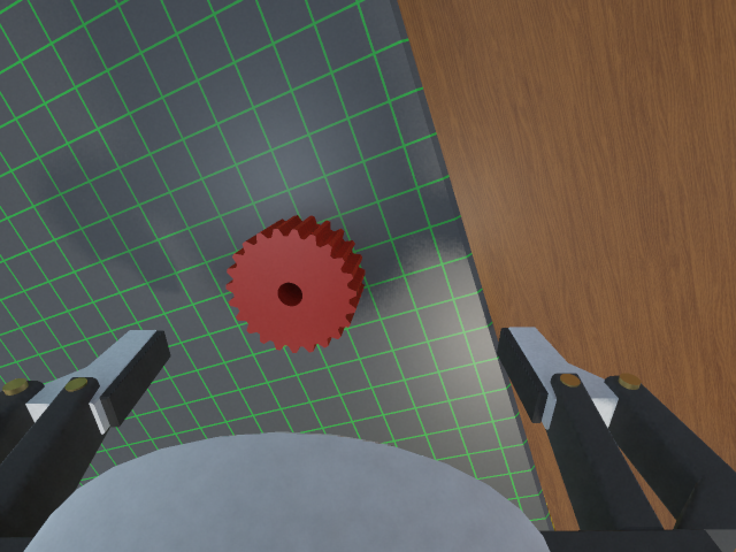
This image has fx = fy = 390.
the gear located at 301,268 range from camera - 11.5 centimeters.
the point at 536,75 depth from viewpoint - 72.7 centimeters.
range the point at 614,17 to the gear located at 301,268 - 85.4 centimeters.
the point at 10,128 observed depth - 13.2 centimeters.
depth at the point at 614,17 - 68.2 centimeters.
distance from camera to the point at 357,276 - 12.5 centimeters.
